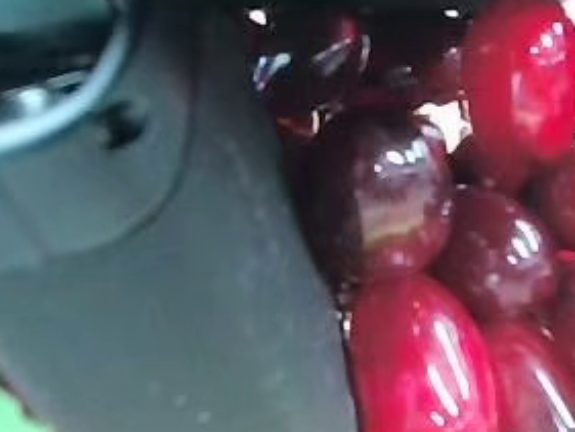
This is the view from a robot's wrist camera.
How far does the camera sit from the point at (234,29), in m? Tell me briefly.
The depth of the point at (234,29) is 0.087 metres.

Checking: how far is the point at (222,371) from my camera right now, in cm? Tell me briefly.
The camera is separated from the point at (222,371) by 8.4 centimetres.

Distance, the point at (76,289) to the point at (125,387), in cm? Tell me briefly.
Taking depth into account, the point at (76,289) and the point at (125,387) are 2.0 centimetres apart.

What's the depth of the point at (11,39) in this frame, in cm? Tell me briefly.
Measured from the camera, the point at (11,39) is 5.8 centimetres away.

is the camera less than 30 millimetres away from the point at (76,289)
No.

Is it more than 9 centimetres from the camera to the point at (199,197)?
No.

